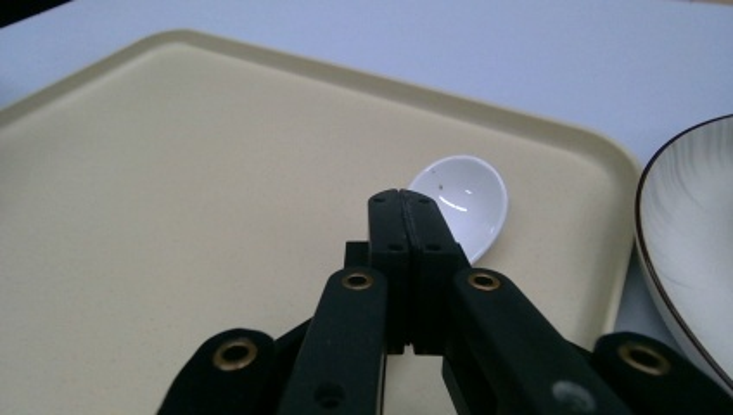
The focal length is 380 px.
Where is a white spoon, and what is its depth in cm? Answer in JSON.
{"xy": [458, 180], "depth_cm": 17.8}
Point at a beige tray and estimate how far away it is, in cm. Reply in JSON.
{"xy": [197, 159], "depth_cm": 22.3}
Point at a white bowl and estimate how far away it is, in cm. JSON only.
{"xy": [685, 185], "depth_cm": 16.0}
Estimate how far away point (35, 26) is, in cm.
38.9
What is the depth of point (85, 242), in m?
0.19
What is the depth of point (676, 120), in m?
0.21
